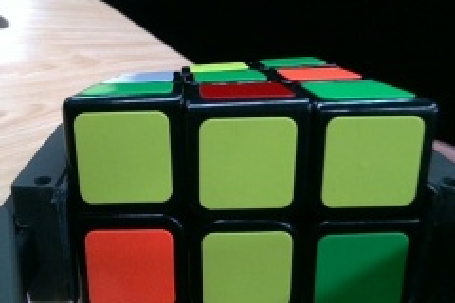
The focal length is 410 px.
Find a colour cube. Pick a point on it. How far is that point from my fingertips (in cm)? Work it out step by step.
Where the fingertips would meet: at (218, 163), depth ≈ 11.4 cm
Colour cube: at (249, 163), depth ≈ 7.0 cm
Forward = object depth − fingertip depth = 7.0 − 11.4 = -4.4 cm
Right of the fingertips ≈ 0.2 cm
Down from the fingertips ≈ -0.3 cm
Distance = √(forward² + right² + down²) = √((-4.4)² + 0.2² + (-0.3)²) = 4.4 cm
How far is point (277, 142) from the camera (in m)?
0.068
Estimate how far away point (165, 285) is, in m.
0.077
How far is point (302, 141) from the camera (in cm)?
6.8
